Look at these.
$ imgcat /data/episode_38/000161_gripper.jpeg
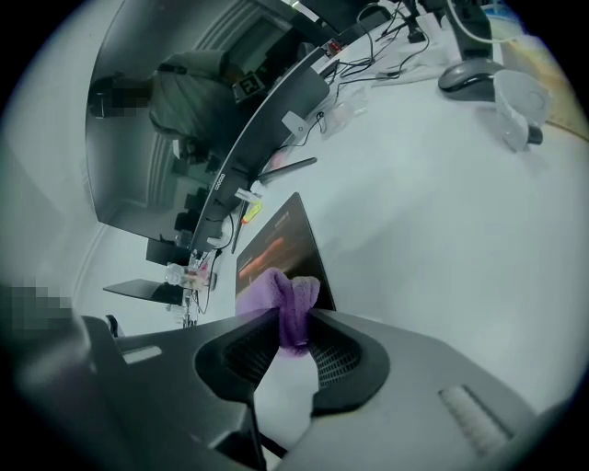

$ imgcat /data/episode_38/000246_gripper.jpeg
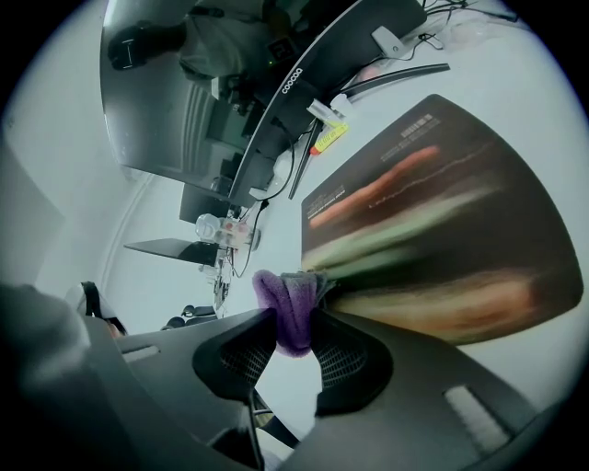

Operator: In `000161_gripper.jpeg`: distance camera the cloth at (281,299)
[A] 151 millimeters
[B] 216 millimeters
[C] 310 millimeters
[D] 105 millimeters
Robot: D
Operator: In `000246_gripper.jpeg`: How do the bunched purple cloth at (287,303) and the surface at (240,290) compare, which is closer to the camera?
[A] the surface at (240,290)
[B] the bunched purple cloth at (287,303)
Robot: B
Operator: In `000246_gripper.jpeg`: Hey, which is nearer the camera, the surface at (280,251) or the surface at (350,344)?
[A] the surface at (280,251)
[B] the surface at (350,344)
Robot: B
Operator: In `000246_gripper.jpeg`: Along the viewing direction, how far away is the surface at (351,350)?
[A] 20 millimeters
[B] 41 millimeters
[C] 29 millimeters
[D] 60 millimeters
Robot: D
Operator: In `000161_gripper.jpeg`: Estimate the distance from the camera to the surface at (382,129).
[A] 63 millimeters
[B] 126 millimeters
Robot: B
